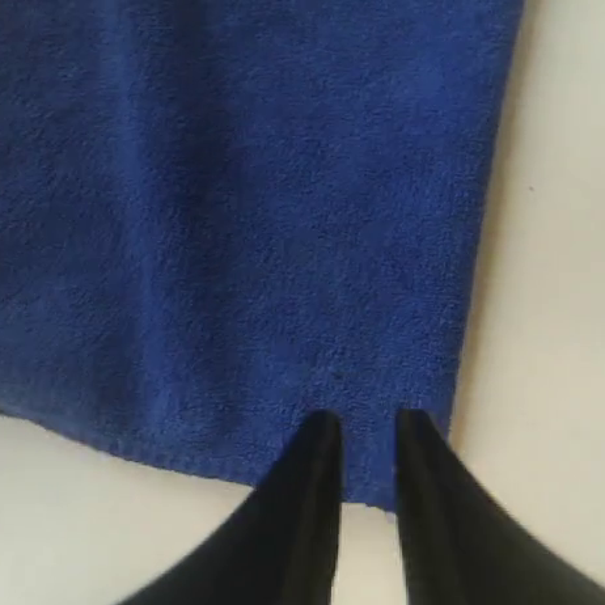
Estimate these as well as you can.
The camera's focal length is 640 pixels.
> Please estimate the fingertips' distance from the blue towel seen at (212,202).
about 0.106 metres
